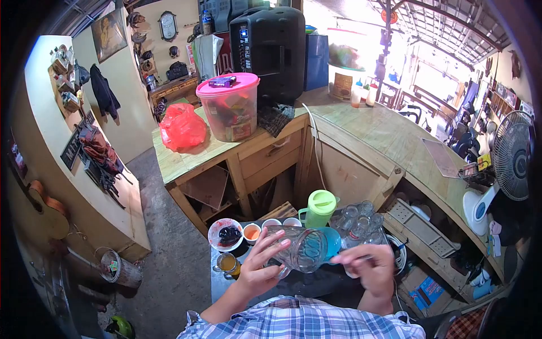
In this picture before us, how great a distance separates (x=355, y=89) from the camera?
0.93 m

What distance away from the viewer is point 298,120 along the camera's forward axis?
2.939 ft

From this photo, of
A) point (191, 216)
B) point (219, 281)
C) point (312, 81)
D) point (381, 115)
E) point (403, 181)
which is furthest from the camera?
point (312, 81)

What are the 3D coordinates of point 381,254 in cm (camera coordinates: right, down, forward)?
(15.0, 12.5, 18.7)

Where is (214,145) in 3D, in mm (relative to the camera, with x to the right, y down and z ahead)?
(-261, -86, 723)

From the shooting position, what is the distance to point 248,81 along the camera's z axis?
64.2 centimetres

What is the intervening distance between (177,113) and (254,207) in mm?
780

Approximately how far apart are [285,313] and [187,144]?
2.445ft

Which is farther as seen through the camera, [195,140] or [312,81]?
[312,81]

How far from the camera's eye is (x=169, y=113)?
74.6 centimetres

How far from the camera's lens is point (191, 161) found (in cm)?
65.2

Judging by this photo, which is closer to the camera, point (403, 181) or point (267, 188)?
point (403, 181)

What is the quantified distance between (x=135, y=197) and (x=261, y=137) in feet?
6.63

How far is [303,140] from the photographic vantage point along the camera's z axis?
1.04 m

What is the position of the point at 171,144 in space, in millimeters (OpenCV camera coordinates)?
(-460, -91, 681)

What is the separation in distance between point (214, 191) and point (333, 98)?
933 mm

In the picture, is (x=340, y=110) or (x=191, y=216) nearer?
(x=191, y=216)

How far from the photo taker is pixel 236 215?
1007 mm

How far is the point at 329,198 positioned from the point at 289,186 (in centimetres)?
79.0

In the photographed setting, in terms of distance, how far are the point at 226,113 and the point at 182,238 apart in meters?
1.48

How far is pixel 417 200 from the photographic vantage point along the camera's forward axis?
76.1 cm

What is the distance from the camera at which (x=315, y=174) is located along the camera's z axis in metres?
1.15

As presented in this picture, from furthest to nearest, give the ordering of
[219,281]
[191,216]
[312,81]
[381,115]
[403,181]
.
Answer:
[312,81] → [381,115] → [403,181] → [191,216] → [219,281]
